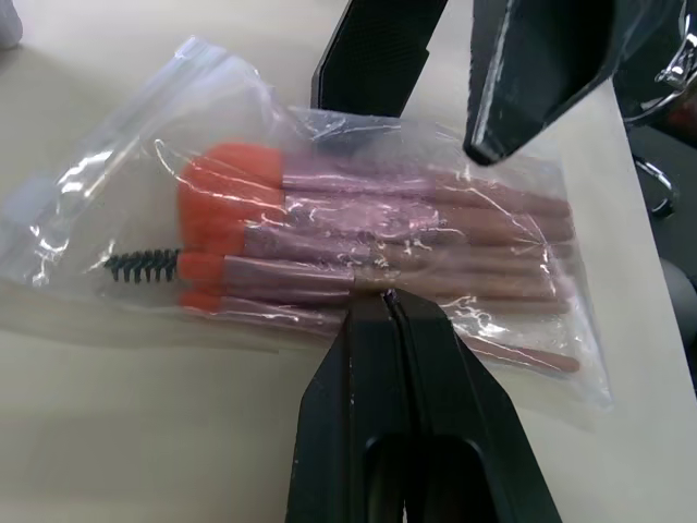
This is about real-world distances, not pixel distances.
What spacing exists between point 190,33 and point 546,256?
0.422ft

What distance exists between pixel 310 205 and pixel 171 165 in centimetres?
3.6

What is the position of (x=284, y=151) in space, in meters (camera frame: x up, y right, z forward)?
(0.027, -0.016, 0.108)

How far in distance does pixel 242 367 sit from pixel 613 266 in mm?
110

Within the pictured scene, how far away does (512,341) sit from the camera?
10.5 cm

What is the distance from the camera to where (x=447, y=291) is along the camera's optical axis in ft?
0.336

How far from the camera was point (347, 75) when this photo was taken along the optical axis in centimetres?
11.7

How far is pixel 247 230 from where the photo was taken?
94 millimetres

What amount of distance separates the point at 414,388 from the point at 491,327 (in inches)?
2.02

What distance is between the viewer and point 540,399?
0.335 feet

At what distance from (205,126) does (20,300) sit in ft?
0.192

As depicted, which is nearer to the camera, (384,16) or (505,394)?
(505,394)

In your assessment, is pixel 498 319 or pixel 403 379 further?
pixel 498 319

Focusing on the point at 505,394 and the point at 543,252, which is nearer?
the point at 505,394

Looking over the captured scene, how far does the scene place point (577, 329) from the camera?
0.369ft

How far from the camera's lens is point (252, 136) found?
0.112m

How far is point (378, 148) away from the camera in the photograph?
11.6 centimetres

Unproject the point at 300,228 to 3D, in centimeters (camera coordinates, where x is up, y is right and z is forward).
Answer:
(0.7, -1.1, 9.7)

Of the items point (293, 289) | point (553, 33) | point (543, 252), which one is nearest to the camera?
point (553, 33)

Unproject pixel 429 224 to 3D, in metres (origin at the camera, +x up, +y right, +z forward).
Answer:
(0.009, 0.020, 0.105)

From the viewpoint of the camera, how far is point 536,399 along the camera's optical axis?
102 millimetres

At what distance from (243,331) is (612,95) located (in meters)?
0.176

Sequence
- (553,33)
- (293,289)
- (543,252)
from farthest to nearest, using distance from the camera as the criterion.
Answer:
(543,252), (293,289), (553,33)
